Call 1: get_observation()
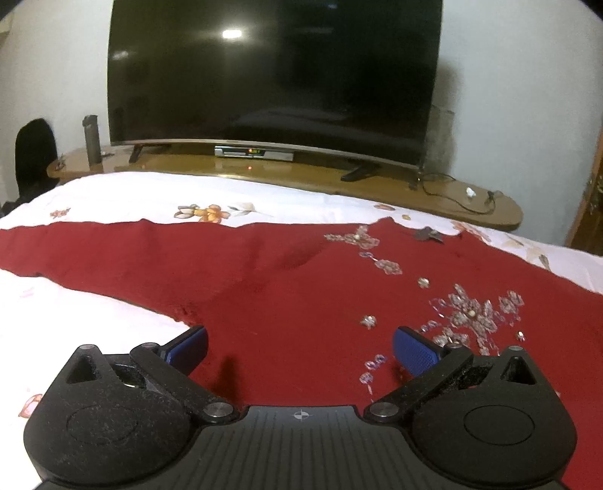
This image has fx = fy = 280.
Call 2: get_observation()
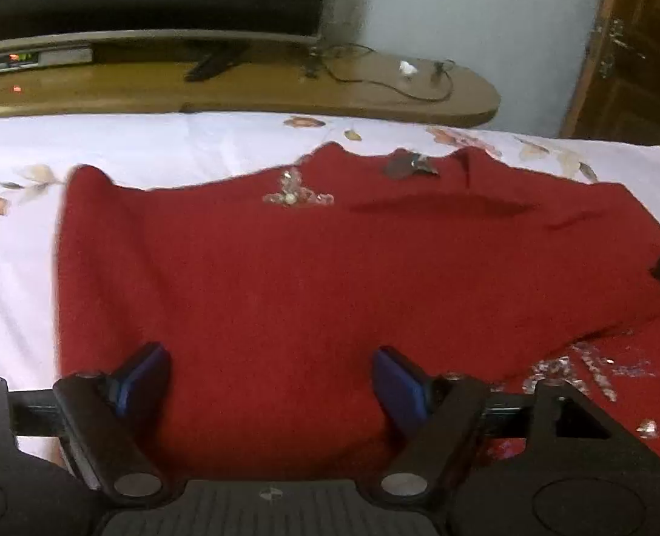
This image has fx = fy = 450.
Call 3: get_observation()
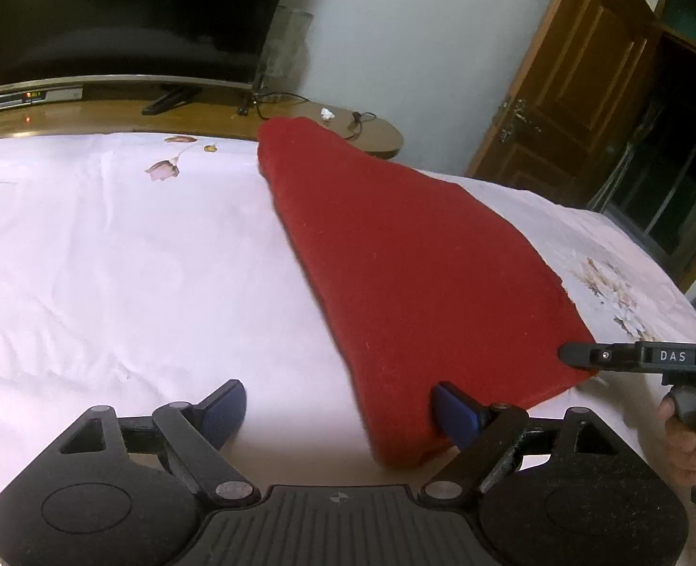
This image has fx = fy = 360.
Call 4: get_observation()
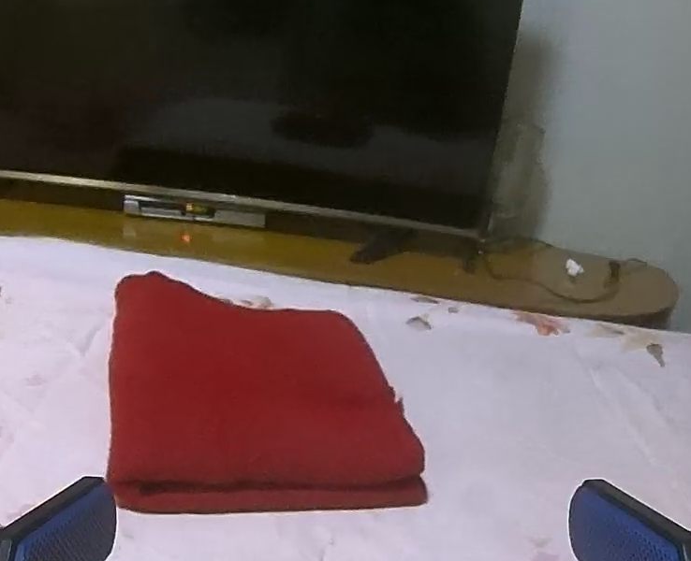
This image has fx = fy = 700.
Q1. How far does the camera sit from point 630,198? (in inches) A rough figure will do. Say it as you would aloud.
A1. Sixty-one inches.

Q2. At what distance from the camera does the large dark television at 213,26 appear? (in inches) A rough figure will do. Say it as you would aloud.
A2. Forty-seven inches.

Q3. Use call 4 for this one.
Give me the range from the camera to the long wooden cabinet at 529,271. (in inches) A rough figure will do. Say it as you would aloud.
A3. Fifty-three inches.

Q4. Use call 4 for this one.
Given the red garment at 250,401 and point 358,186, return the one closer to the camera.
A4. The red garment at 250,401.

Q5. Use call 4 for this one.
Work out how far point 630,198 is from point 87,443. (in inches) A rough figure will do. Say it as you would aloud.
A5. Fifty-seven inches.

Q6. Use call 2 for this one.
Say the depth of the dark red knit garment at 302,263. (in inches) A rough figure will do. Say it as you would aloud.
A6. Seven inches.

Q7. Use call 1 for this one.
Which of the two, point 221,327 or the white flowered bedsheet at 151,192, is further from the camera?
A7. The white flowered bedsheet at 151,192.

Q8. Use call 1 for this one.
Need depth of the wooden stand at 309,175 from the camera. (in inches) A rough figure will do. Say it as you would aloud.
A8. Thirty-two inches.

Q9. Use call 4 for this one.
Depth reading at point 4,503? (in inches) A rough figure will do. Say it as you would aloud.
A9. Thirteen inches.

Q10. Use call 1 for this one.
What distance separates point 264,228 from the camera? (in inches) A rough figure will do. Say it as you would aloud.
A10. Thirteen inches.

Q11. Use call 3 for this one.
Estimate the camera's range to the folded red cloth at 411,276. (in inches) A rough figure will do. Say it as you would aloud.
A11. Eight inches.

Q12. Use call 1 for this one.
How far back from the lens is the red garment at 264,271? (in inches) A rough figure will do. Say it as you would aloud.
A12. Ten inches.

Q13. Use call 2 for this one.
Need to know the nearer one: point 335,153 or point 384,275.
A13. Point 384,275.

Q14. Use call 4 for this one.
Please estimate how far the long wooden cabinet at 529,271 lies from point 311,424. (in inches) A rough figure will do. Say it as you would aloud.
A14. Thirty-nine inches.

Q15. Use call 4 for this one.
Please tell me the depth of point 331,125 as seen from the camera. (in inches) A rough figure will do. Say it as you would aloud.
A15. Forty-nine inches.

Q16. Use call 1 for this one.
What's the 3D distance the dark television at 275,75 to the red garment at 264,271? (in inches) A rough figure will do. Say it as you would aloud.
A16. Twenty-nine inches.

